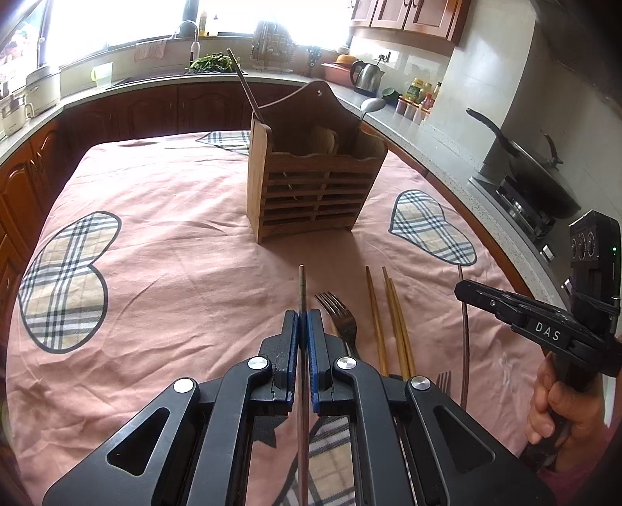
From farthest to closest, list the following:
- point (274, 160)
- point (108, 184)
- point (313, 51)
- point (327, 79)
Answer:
point (327, 79), point (313, 51), point (108, 184), point (274, 160)

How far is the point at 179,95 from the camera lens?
891 millimetres

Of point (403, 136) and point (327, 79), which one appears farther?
point (327, 79)

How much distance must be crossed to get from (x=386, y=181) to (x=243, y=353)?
0.44 metres

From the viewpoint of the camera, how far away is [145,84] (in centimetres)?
75.0

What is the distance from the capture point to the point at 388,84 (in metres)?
1.24

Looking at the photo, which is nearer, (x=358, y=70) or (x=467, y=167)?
(x=467, y=167)

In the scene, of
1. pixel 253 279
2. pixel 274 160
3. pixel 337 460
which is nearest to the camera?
pixel 337 460

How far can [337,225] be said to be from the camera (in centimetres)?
32.6

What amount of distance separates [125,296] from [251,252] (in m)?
0.15

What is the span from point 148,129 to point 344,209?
4.127 feet

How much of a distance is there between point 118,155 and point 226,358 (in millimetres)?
464

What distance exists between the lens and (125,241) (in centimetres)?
22.8

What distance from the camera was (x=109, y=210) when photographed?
251 mm

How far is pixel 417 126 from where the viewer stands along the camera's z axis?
902 mm

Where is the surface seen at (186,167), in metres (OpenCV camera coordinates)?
(-0.212, -0.147, 0.357)

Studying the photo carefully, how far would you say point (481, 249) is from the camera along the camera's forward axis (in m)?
0.41

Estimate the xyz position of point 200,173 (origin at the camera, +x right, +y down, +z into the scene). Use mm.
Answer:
(-181, -132, 351)

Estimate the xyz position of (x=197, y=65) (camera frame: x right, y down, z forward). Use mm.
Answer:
(-642, -1100, 972)

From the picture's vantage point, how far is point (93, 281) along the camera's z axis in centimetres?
18.0

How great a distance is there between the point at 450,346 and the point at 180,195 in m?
0.41

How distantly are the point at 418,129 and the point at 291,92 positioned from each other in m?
0.70

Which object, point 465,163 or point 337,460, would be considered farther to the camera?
point 465,163
